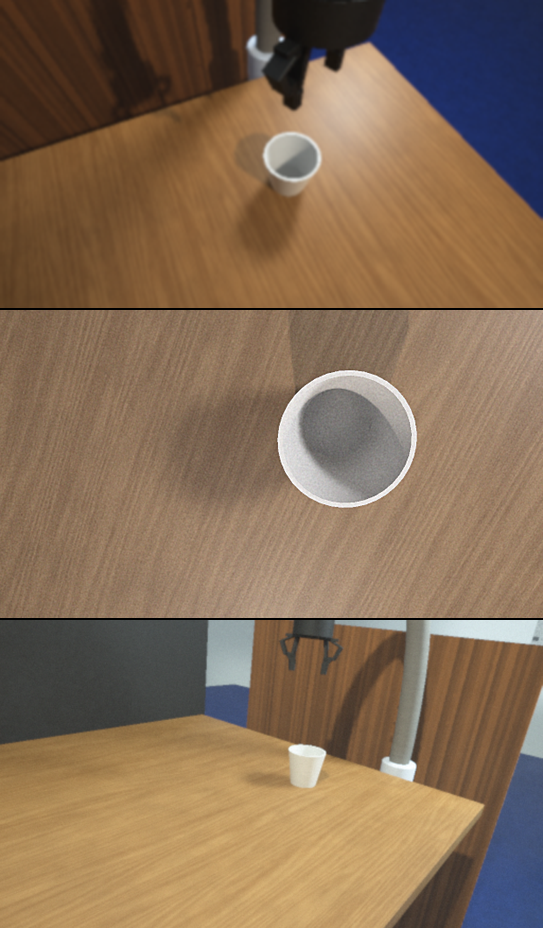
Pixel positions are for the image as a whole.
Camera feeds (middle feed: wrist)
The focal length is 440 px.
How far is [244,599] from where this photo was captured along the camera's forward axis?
0.386 m

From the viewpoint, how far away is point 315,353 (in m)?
0.333

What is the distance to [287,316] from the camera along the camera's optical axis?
328 mm

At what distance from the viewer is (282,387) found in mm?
341

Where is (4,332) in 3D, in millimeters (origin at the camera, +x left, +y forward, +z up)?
(197, 344, 96)

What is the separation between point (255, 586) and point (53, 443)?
20.1 cm

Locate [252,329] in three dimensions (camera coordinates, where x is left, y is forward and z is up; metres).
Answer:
(0.014, 0.332, 0.099)

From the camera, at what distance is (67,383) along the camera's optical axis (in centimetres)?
35.0

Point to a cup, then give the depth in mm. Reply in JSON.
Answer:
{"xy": [347, 439], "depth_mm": 343}

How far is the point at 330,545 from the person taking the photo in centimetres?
36.9

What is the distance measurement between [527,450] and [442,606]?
0.495 ft

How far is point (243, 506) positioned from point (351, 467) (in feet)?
0.318

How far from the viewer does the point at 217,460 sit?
0.357 m

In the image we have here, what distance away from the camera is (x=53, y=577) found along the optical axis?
0.391 metres
